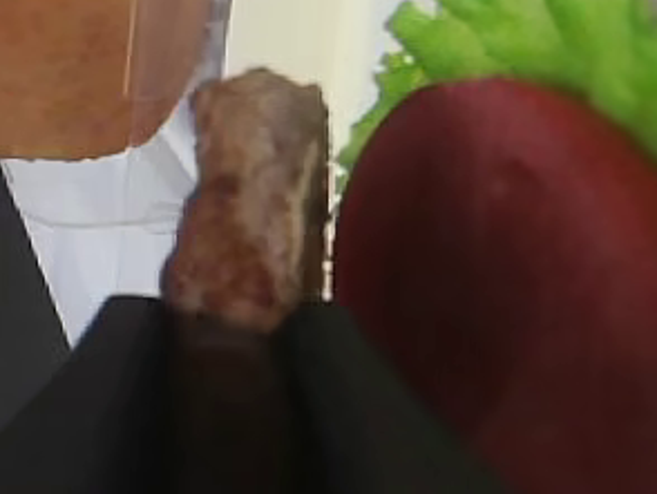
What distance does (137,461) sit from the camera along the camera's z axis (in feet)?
0.325

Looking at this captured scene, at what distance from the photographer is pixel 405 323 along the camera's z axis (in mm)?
170

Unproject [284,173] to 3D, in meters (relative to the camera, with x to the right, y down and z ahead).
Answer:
(-0.005, -0.008, 0.120)

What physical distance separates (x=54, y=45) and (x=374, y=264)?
159mm

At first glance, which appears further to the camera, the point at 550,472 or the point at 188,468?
the point at 550,472

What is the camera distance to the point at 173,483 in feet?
0.371

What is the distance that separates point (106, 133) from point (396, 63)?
0.159 meters

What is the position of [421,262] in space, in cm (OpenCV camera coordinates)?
(1.4, 0.2, 16.5)

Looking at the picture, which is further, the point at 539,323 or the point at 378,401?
the point at 539,323

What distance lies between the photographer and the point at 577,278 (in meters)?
0.136

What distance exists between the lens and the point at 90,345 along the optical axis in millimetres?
103

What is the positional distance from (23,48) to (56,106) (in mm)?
20

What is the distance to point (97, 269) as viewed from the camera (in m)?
0.483

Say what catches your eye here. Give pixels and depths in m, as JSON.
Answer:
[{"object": "tomato slice", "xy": [521, 320], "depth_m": 0.145}]

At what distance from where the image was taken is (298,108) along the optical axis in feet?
0.409

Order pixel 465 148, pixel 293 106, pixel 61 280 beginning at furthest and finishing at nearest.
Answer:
pixel 61 280, pixel 465 148, pixel 293 106

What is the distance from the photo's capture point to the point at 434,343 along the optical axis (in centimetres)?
16.4

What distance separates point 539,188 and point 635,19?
24mm
